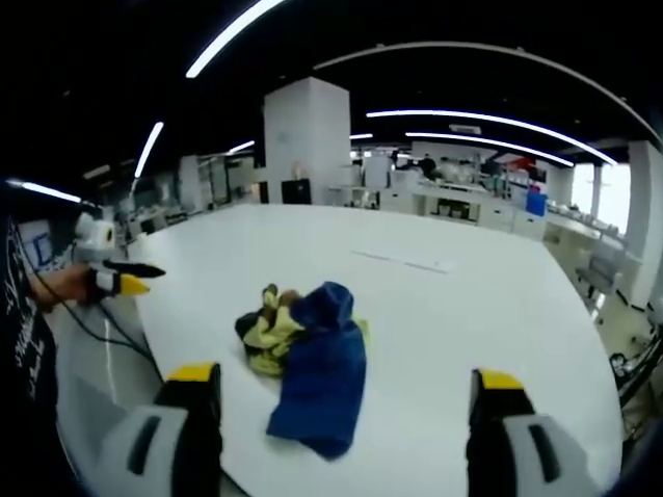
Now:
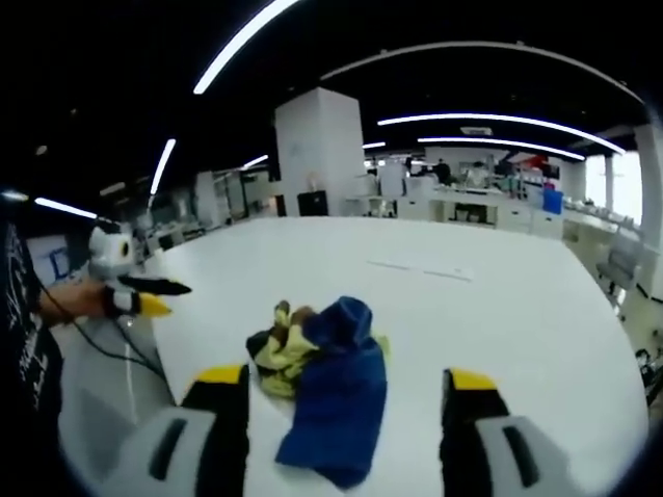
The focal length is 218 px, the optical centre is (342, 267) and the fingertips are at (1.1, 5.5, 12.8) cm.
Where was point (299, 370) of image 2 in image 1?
[286, 349]
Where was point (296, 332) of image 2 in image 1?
[284, 313]
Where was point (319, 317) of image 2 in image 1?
[305, 300]
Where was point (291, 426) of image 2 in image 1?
[278, 402]
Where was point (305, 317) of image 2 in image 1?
[292, 300]
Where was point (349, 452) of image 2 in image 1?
[333, 426]
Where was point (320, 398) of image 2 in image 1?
[305, 376]
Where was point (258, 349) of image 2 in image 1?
[247, 330]
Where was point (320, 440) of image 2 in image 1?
[306, 414]
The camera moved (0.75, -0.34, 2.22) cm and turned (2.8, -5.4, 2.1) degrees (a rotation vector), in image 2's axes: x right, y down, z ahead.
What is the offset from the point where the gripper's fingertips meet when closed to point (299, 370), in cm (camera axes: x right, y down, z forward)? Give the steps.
In image 1: (286, 349)
Lens distortion: too large to triangulate
Depth ≈ 23.6 cm
Right of the camera ≈ -5.1 cm
Down from the camera ≈ 12.3 cm
From the fingertips = (right, down, depth) - fingertips = (-5.1, 12.3, 23.6) - (1.1, 5.5, 12.8) = (-6.2, 6.8, 10.8) cm
Between the fingers? no
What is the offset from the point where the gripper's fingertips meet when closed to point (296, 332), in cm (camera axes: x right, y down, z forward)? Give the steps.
In image 1: (284, 313)
Lens distortion: too large to triangulate
Depth ≈ 24.5 cm
Right of the camera ≈ -5.4 cm
Down from the camera ≈ 7.6 cm
From the fingertips = (right, down, depth) - fingertips = (-5.4, 7.6, 24.5) - (1.1, 5.5, 12.8) = (-6.5, 2.1, 11.7) cm
Between the fingers? no
